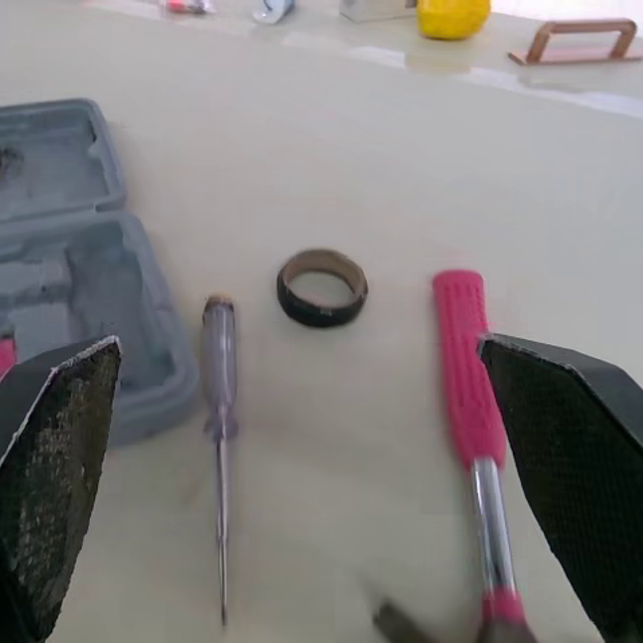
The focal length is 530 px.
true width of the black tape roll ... 1.6 inches.
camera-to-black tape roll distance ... 8.9 inches.
